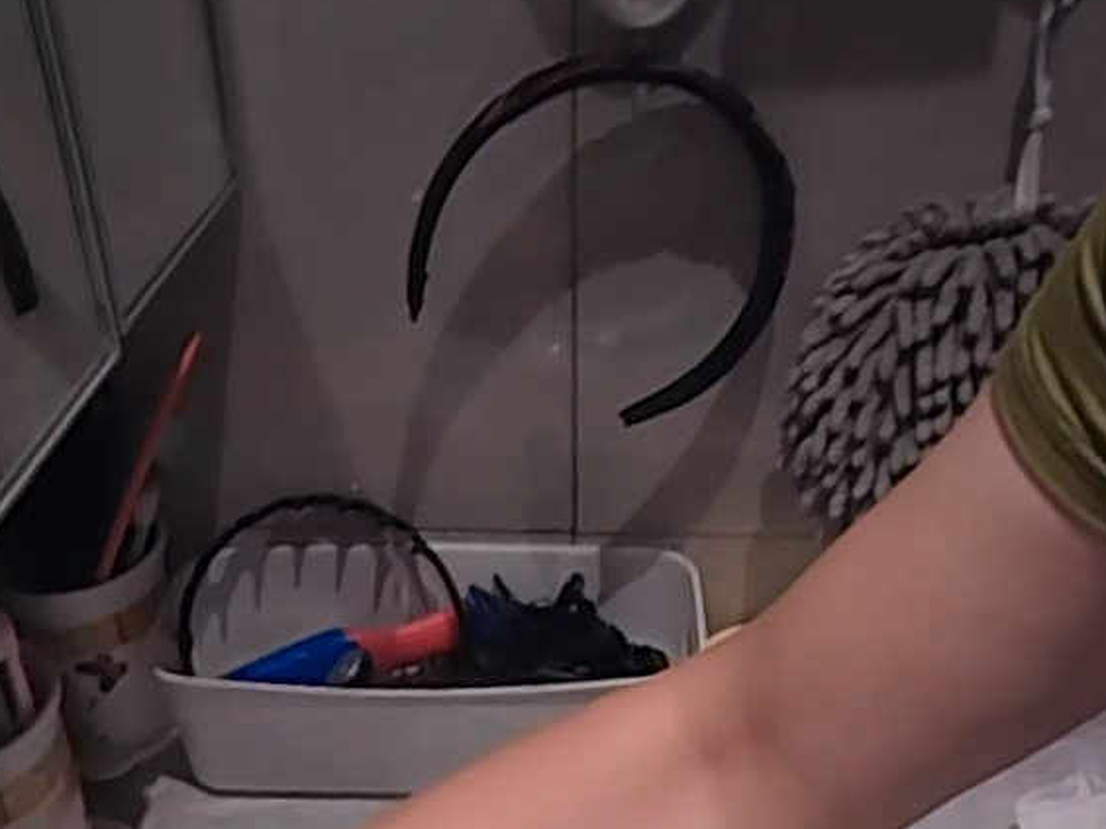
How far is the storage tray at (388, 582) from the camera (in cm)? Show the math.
Edges: (176, 639), (705, 639)
Physical size ~ 26.5 cm
Apparent size = 705 - 176 = 529 px
Focal length ~ 1240 px
Depth = focal length * physical size / apparent size = 1240 * 26.5 / 529 = 62.1 cm
